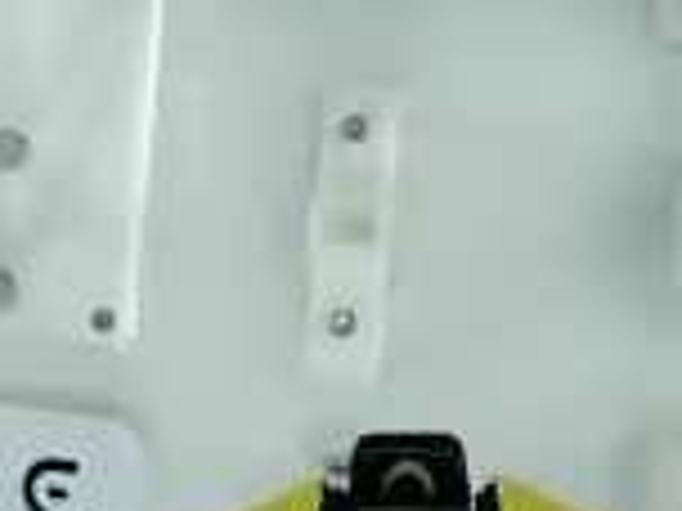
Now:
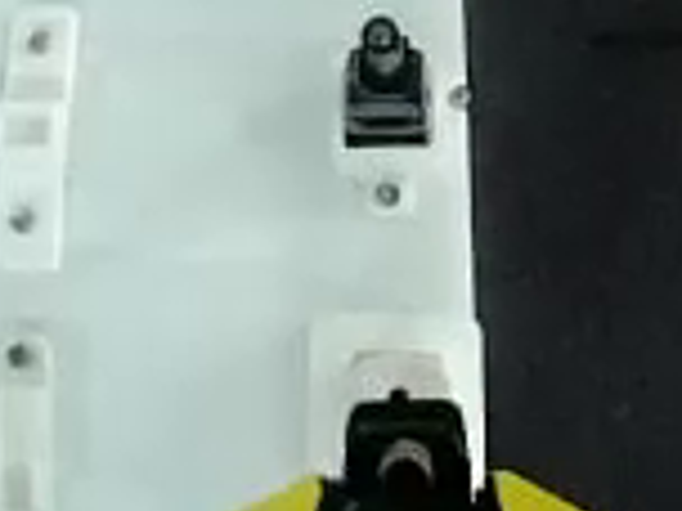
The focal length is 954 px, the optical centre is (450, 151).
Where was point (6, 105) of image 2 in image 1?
[323, 197]
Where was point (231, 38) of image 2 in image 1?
[568, 138]
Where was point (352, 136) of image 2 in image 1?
out of view
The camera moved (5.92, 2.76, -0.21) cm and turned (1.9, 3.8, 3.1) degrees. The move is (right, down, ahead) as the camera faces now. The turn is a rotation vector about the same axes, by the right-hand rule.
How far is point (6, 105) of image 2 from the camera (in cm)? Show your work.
Same point in image 1: (323, 197)
Lens distortion: too large to triangulate
Estimated depth ≈ 19.3 cm
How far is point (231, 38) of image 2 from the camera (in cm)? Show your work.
Same point in image 1: (568, 138)
Lens distortion: small
With the camera's turn undone = (568, 138) rotated by (-1.9, -3.8, -3.1) degrees = (504, 165)
Disparity in x = 504 - 231 = 273 px
Pixels from centre = 504 - 450 = 54 px
Depth = (focal length · move right - pixels from centre · move ahead) / disparity = (954 · 5.92 - 54 · (-0.21)) / 273 = (5647.68 - (-11.34)) / 273 = 5659.02 / 273 = 20.7 cm
